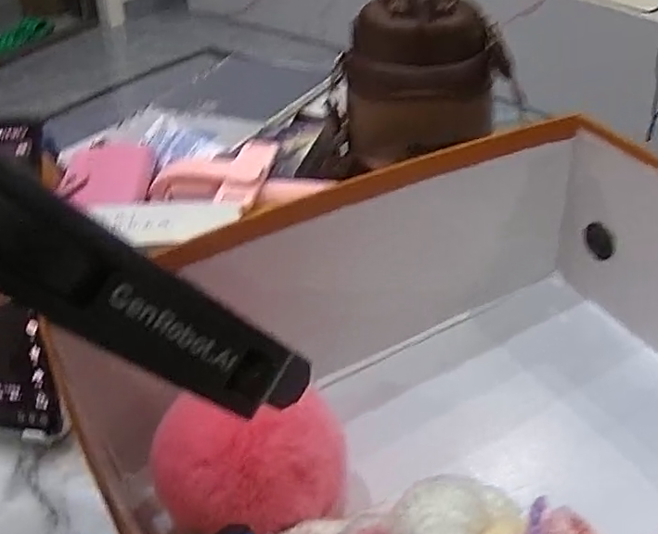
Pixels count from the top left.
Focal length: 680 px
the spot at (x=368, y=433) camera distance (inches) ... 13.5
closer one (the spot at (x=612, y=18), the spot at (x=269, y=325)) ... spot at (x=269, y=325)
sensor-to-spot at (x=335, y=155) distance (inches) ... 20.0
closer one (the spot at (x=63, y=31), the spot at (x=627, y=439)) ... spot at (x=627, y=439)
Euclidean the spot at (x=87, y=95)–the spot at (x=63, y=31) (inches) ... 30.6
